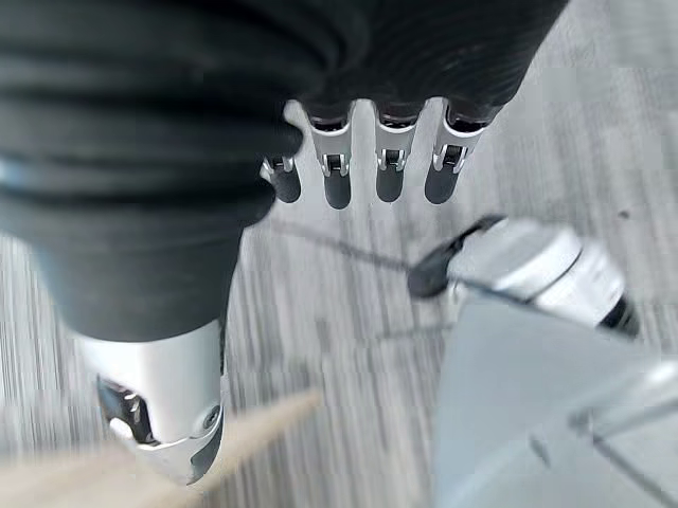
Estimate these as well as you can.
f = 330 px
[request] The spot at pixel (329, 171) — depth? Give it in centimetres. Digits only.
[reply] 17.1
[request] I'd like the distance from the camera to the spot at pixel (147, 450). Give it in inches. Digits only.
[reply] 3.4
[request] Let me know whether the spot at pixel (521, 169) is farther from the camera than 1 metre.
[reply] No
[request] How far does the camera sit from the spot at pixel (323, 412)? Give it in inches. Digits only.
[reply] 24.0
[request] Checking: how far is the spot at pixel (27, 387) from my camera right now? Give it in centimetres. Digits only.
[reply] 76.8
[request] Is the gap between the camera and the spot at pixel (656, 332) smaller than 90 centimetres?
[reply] Yes
